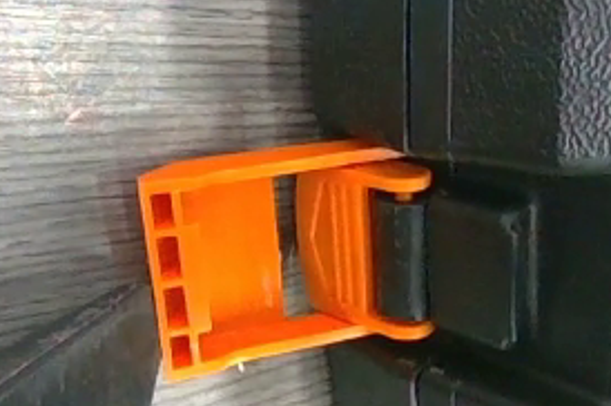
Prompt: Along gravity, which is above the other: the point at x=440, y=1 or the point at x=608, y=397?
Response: point at x=608, y=397

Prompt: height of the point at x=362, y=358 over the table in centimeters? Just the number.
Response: 1.7

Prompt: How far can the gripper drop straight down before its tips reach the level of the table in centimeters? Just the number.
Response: 3.5

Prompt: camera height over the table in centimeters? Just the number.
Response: 13.1

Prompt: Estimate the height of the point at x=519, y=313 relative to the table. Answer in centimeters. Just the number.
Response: 5.0

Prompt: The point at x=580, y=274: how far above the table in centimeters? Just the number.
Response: 5.8

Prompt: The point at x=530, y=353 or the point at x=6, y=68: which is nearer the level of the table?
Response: point at x=6, y=68

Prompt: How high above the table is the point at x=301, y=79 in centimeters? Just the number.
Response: 0.0

